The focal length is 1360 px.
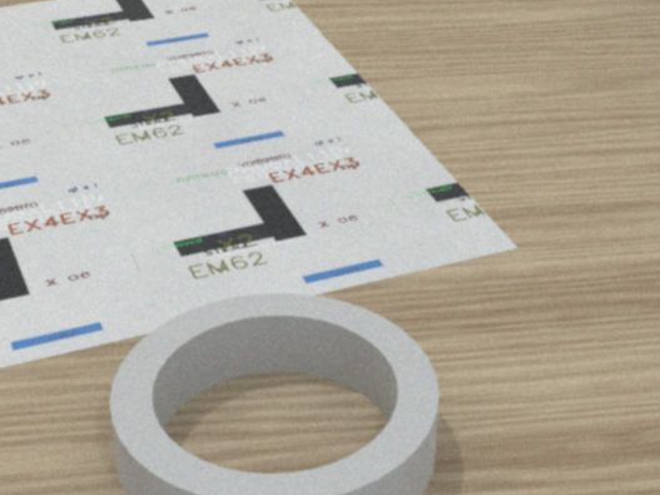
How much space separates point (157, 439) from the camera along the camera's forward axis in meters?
0.404

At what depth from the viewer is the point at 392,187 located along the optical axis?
1.866 ft

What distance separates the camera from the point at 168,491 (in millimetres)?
391

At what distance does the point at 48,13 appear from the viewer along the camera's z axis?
2.329ft

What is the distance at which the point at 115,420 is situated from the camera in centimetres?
41.1

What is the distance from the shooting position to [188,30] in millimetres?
694

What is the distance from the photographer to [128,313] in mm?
495

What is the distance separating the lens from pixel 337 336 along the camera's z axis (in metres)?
0.453

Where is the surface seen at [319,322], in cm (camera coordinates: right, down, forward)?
(-0.3, 2.5, 45.3)

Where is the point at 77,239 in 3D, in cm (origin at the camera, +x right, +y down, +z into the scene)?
(-9.8, -0.3, 53.5)

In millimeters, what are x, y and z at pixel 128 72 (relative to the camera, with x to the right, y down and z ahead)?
(-96, -84, 655)

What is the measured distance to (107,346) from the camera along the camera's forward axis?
48.0cm
